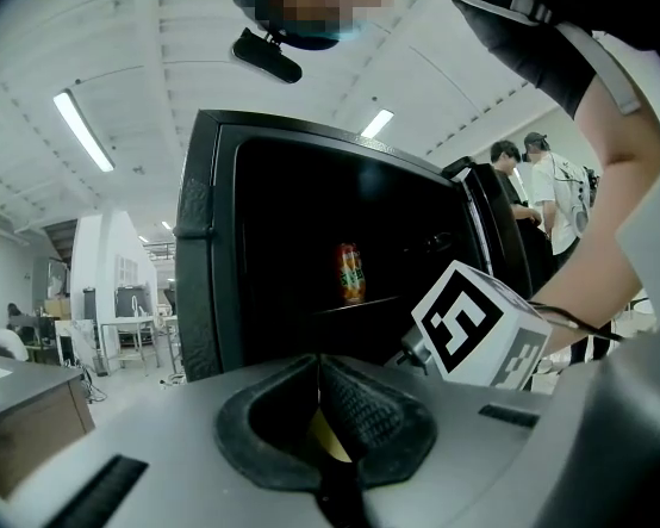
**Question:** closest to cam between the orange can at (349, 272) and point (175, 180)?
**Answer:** orange can at (349, 272)

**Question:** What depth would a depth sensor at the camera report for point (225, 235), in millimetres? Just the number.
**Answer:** 113

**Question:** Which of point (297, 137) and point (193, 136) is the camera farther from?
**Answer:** point (297, 137)

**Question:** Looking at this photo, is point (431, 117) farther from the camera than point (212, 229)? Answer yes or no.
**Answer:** yes

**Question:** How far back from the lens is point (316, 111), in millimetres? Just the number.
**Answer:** 2182

